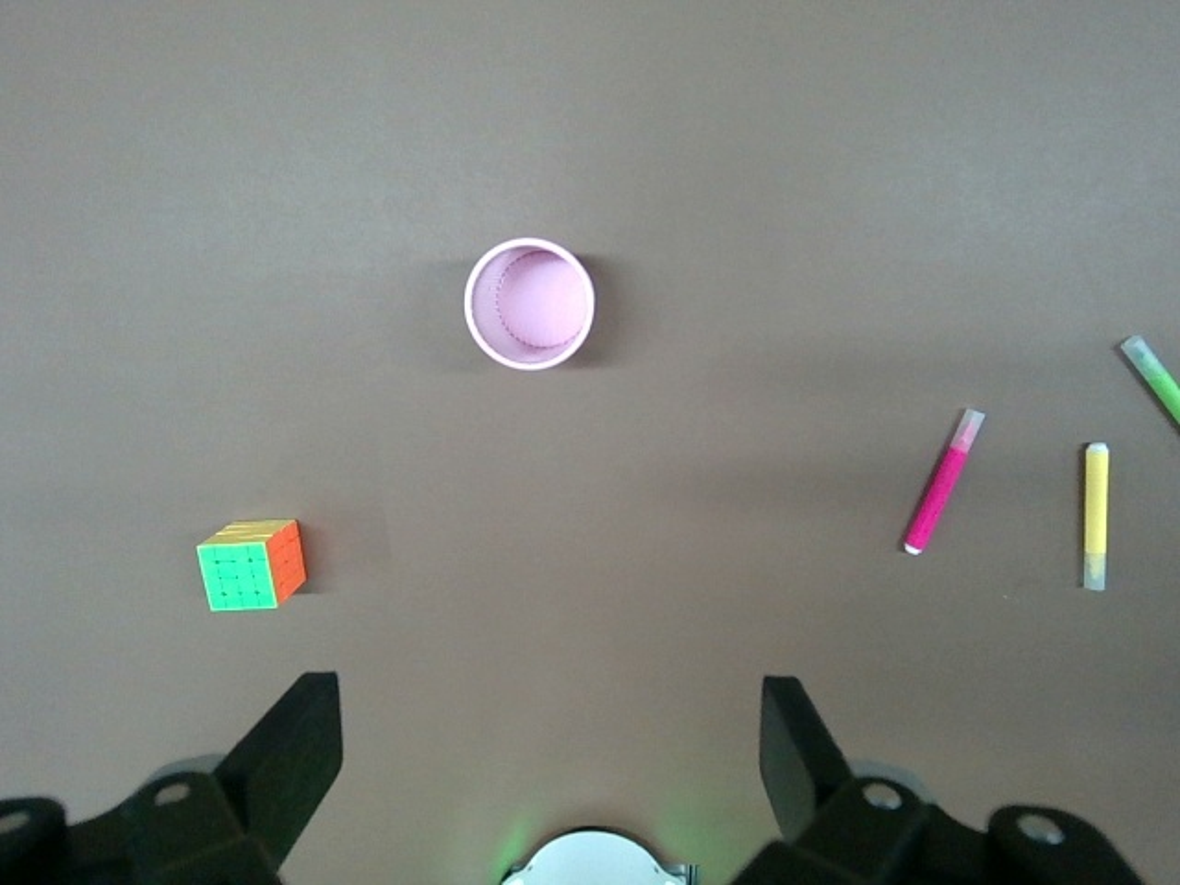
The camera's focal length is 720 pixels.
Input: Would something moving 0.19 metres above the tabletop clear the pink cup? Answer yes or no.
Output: Yes.
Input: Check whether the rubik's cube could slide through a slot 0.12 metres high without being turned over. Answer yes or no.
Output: Yes.
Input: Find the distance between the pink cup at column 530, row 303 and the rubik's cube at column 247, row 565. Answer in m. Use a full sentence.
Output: Measured in 3D, the distance from the pink cup at column 530, row 303 to the rubik's cube at column 247, row 565 is 0.317 metres.
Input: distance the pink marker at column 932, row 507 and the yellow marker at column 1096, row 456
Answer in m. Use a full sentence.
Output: From the pink marker at column 932, row 507 to the yellow marker at column 1096, row 456 it is 0.138 metres.
